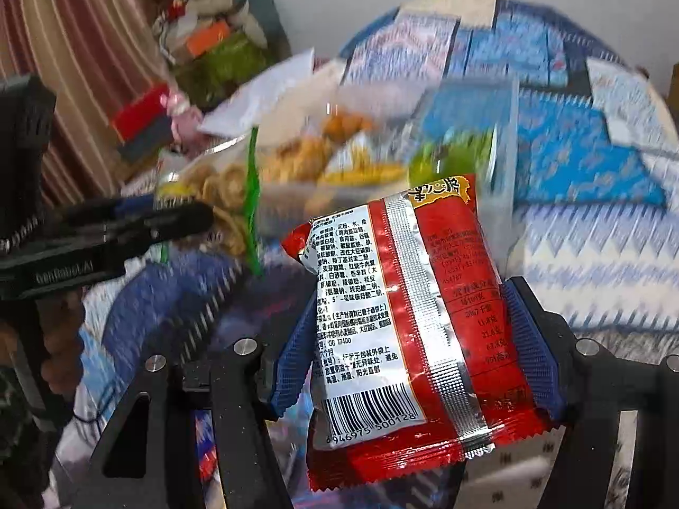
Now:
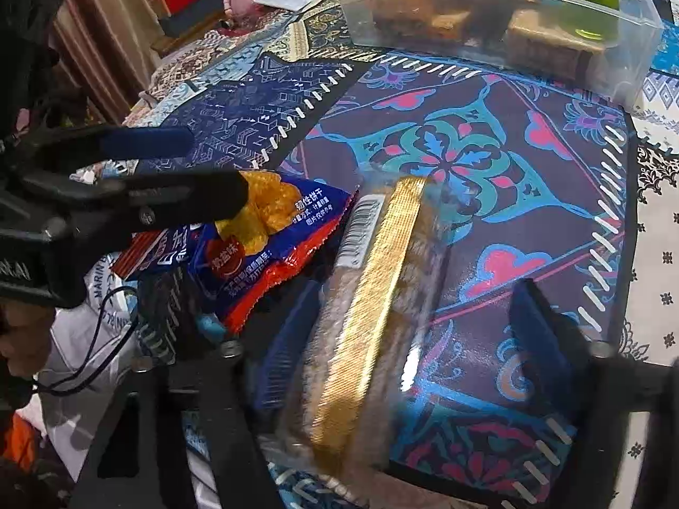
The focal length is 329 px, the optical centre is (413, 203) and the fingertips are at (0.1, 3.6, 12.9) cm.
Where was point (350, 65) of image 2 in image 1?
[241, 266]
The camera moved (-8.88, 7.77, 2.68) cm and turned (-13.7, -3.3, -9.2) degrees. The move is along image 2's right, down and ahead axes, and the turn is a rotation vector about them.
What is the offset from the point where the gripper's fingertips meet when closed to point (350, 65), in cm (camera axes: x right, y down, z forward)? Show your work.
Same point in image 1: (241, 266)
Lens distortion: too large to triangulate
Depth: about 24.3 cm
Right of the camera: about -5.0 cm
Down from the camera: about -11.0 cm
From the fingertips = (right, down, depth) - fingertips = (-5.0, -11.0, 24.3) - (0.1, 3.6, 12.9) = (-5.1, -14.6, 11.4) cm
If I closed now, would that point be between the fingertips? no
